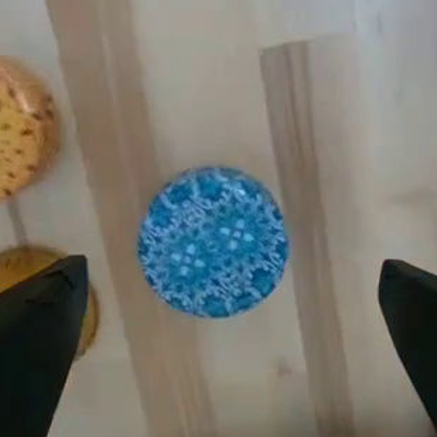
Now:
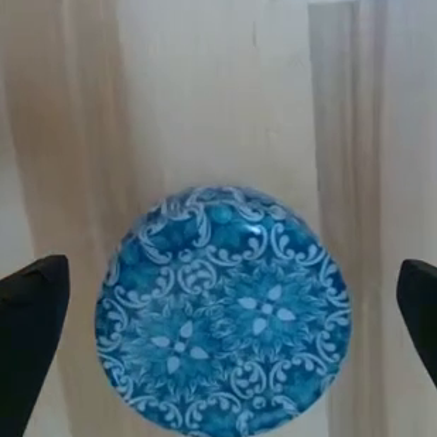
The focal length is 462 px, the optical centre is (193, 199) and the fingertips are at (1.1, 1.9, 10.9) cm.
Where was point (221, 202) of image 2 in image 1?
[205, 173]
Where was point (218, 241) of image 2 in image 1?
[204, 194]
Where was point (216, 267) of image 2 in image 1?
[204, 210]
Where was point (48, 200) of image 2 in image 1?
[103, 180]
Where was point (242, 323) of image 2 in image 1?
[223, 243]
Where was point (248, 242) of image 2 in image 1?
[221, 194]
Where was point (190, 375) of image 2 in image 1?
[194, 276]
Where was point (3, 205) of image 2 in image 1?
[75, 186]
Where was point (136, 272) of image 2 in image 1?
[159, 215]
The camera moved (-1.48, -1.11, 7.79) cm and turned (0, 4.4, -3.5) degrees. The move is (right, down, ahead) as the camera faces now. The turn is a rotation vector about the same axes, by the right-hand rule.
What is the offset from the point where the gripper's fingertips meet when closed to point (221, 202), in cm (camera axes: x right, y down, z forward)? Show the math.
Match in image 1: (205, 173)
Lens distortion: small
Without the rotation = (205, 173) rotated by (0, -4.4, 3.5) degrees = (171, 173)
Shift in x = 171 - 221 = -50 px
Pixels from centre = 171 - 193 = -22 px
Depth = (focal length * move right - pixels from centre * move ahead) / shift = (462 * (-1.48) - (-22) * 7.79) / (-50) = (-683.76 - (-171.38)) / (-50) = -512.38 / (-50) = 10.2 cm
Right of the camera = (x - centre x) * depth / focal length = (221 - 193) * 10.2 / 462 = 0.6 cm
Down from the camera = (y - centre y) * depth / focal length = (202 - 199) * 10.2 / 462 = 0.1 cm
From the fingertips = (right, down, depth) - fingertips = (0.6, 0.1, 10.2) - (1.1, 1.9, 10.9) = (-0.5, -1.8, -0.7) cm
Between the fingers? no
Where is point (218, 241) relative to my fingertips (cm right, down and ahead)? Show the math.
Match in image 1: (204, 194)
Lens distortion: small
Without the rotation = (204, 194) rotated by (0, -4.4, 3.5) degrees = (169, 194)
Shift in x = 169 - 218 = -49 px
Pixels from centre = 169 - 193 = -24 px
Depth = (focal length * move right - pixels from centre * move ahead) / shift = (462 * (-1.48) - (-24) * 7.79) / (-49) = (-683.76 - (-186.96)) / (-49) = -496.8 / (-49) = 10.1 cm
Right of the camera = (x - centre x) * depth / focal length = (218 - 193) * 10.1 / 462 = 0.5 cm
Down from the camera = (y - centre y) * depth / focal length = (241 - 199) * 10.1 / 462 = 0.9 cm
From the fingertips = (right, down, depth) - fingertips = (0.5, 0.9, 10.1) - (1.1, 1.9, 10.9) = (-0.6, -1.0, -0.8) cm
Between the fingers? maybe
